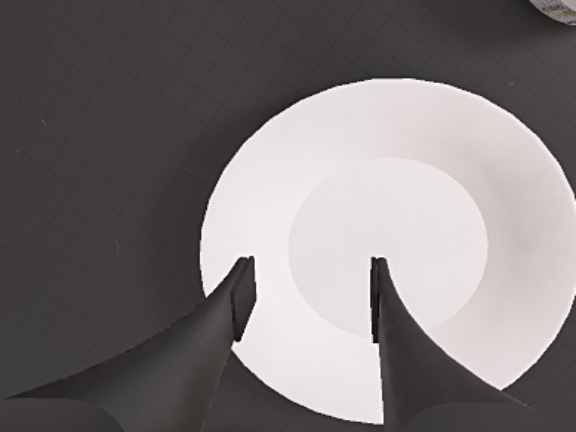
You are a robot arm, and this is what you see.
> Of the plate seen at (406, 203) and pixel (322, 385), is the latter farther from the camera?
yes
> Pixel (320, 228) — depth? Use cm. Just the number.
24.1
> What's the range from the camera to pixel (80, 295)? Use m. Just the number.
0.285
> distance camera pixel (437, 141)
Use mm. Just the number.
208
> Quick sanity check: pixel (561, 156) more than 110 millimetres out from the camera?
yes
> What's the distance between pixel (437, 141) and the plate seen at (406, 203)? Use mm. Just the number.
39
